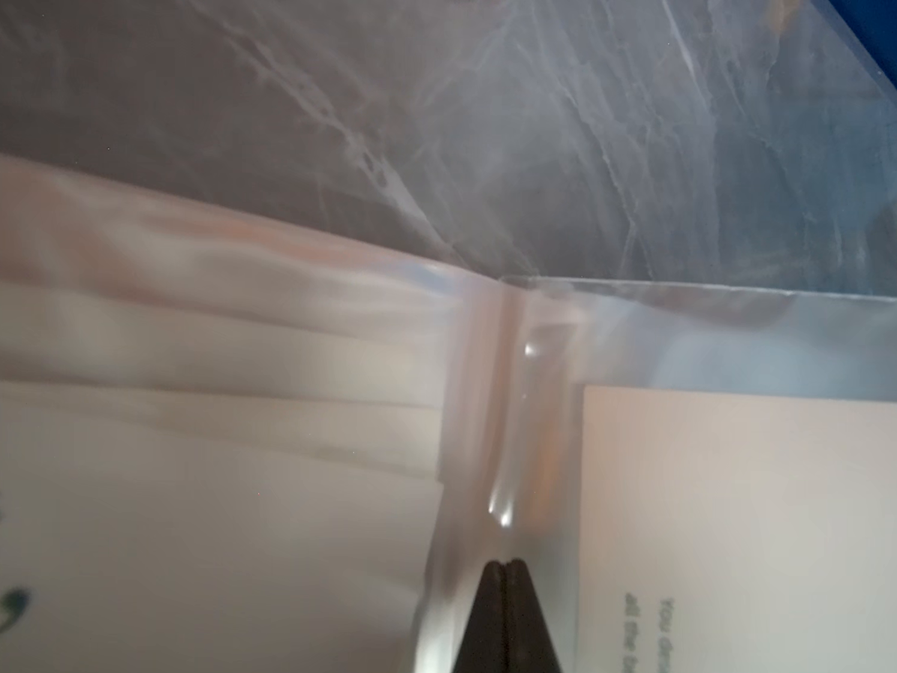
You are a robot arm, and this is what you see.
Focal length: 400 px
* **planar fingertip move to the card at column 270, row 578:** left by 2 inches, then up by 1 inch
